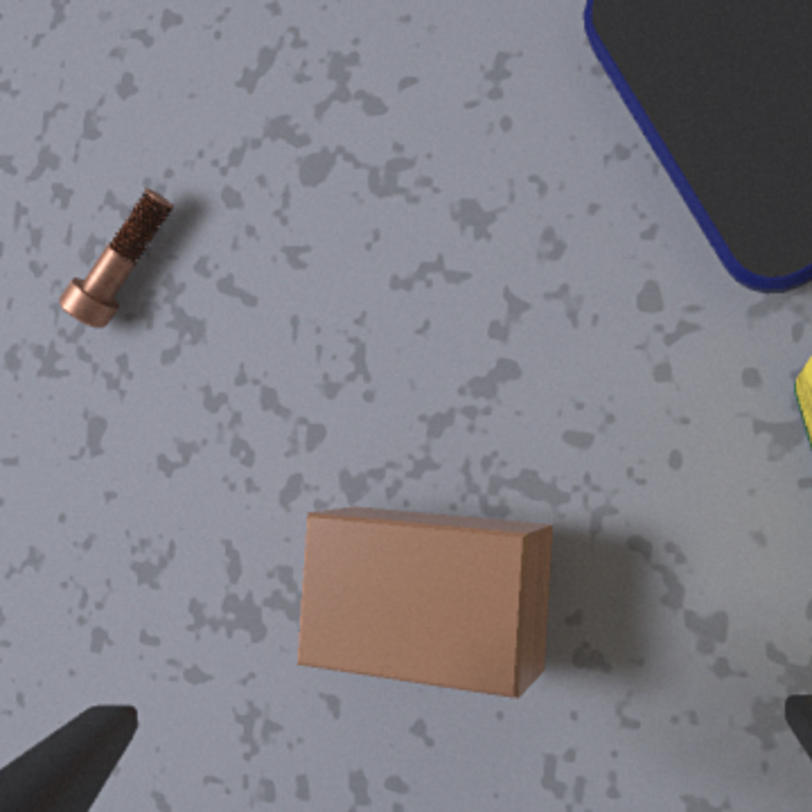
**Tell me whether the bolt at (116, 262) is left or right of the end effector.
a: left
b: right**
a: left

**Does the ray from the fingers go within 0.04 m of the surface at (745, 206)?
a: No
b: Yes**
a: No

**How far are the gripper fingertips from the surface at (616, 316)?
a: 0.049 m
b: 0.088 m
c: 0.285 m
d: 0.159 m**
b: 0.088 m

